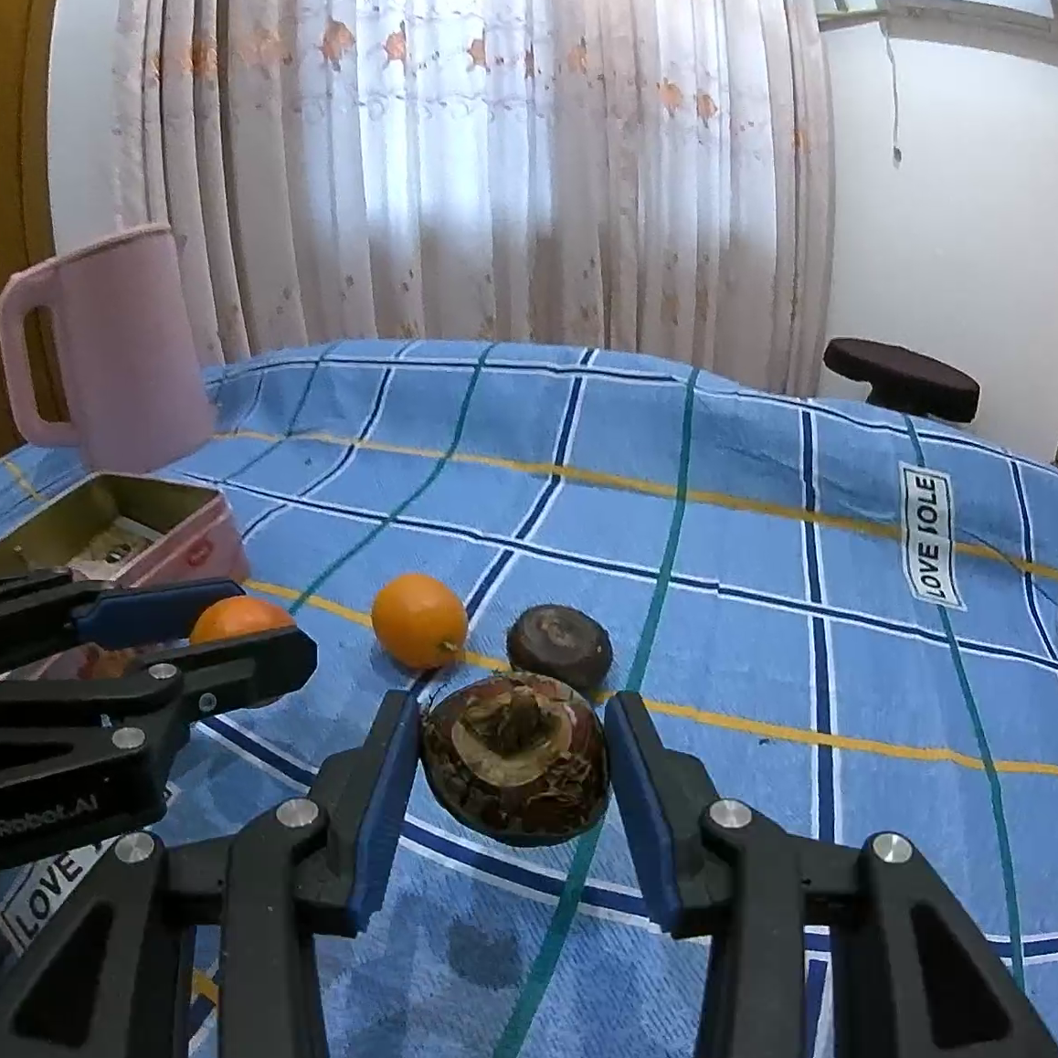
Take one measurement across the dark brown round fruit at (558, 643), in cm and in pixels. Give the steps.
Real size ≈ 3.9 cm
Edge pixels: (513, 624), (611, 666)
Size in the image = √((611 − 513)² + (666 − 624)²) = 107 px
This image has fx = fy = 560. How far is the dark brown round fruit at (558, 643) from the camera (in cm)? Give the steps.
Depth = focal length × real size ÷ size in the image = 560 × 3.9 ÷ 107 = 20.4 cm
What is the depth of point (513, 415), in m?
0.371
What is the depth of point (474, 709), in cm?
11.3
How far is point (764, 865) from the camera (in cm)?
6.3
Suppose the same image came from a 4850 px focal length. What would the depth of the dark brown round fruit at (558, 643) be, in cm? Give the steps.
Depth = focal length × real size ÷ size in the image = 4850 × 3.9 ÷ 107 = 176.8 cm
